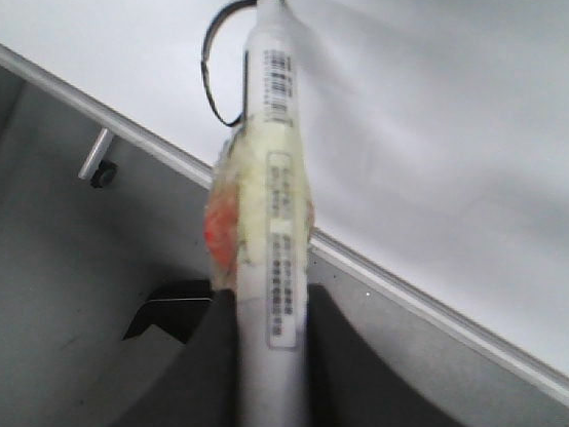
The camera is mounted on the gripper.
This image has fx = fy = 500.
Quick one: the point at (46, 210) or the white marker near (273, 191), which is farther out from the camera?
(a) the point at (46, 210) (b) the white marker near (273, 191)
a
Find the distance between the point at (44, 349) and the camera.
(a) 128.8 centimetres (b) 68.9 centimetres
a
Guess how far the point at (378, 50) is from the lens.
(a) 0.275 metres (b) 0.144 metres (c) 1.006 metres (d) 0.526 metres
b
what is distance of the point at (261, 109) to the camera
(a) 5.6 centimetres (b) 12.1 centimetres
b
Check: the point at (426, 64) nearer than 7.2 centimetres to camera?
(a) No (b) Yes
a
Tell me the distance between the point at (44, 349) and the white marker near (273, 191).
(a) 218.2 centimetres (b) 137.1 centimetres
b
